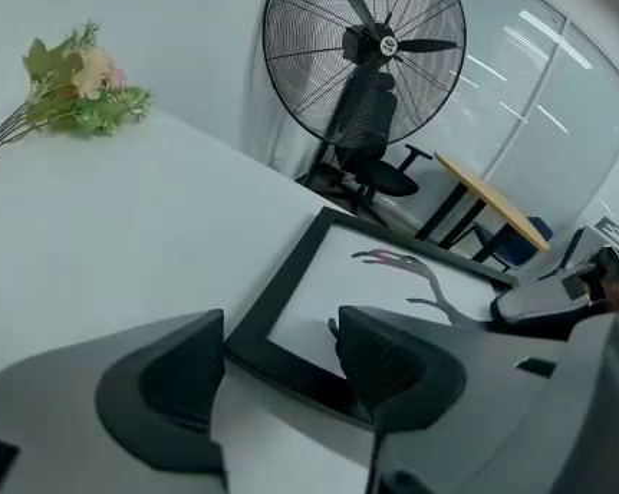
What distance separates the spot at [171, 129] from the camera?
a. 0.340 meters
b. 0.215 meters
b
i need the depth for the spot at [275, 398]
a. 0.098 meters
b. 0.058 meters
a
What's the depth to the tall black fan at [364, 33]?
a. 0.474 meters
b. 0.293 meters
a
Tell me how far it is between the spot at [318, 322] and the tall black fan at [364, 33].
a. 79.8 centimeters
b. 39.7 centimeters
a
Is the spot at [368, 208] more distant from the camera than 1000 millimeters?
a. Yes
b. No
a
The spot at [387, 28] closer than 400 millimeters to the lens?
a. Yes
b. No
b
